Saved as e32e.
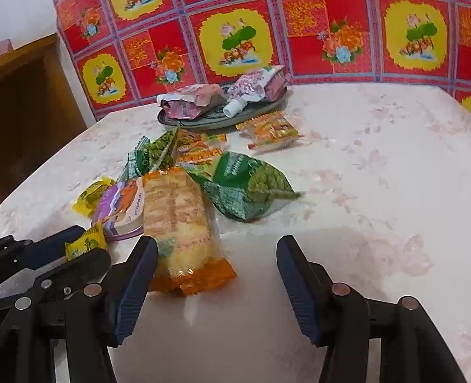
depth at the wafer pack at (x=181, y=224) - 137 mm
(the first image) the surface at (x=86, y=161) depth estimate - 296 mm
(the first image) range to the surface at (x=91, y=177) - 256 mm
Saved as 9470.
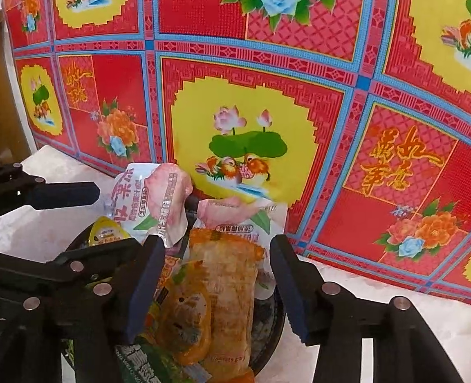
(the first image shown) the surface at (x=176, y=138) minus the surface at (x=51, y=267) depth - 65 mm
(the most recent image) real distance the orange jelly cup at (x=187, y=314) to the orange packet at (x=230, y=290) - 28 mm
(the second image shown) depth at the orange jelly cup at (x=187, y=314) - 120 mm
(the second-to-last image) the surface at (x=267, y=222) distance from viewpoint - 156 mm
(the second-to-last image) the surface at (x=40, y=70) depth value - 390 mm
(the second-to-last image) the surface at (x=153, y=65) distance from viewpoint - 395 mm
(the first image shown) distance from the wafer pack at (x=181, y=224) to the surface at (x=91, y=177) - 183 mm
